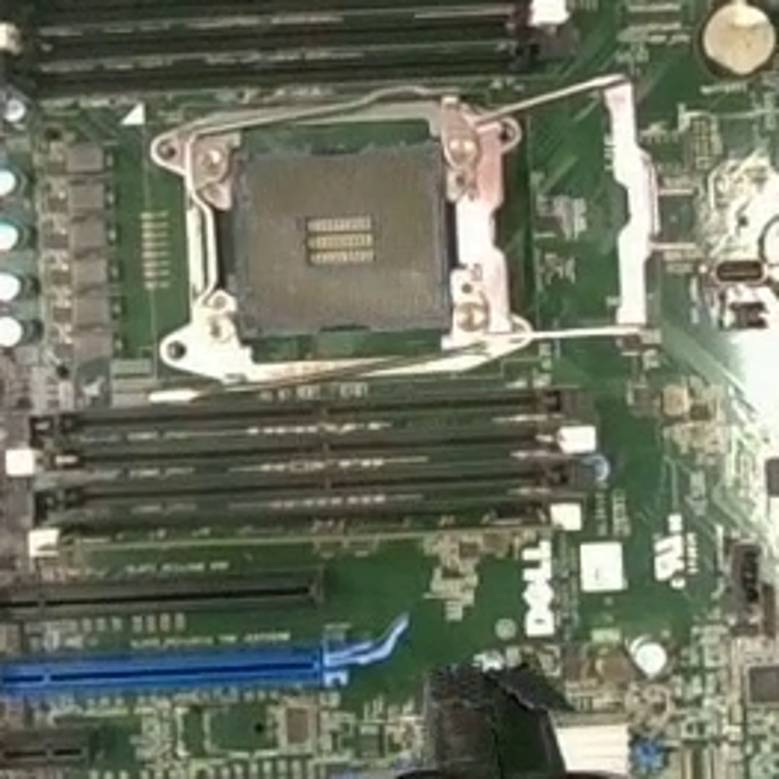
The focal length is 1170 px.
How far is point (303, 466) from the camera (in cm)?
32.2
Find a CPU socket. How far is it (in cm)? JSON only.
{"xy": [342, 226], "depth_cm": 32.3}
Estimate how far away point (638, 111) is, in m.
0.327
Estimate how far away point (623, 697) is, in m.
0.326
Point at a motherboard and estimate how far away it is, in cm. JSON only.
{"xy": [336, 315], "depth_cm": 32.3}
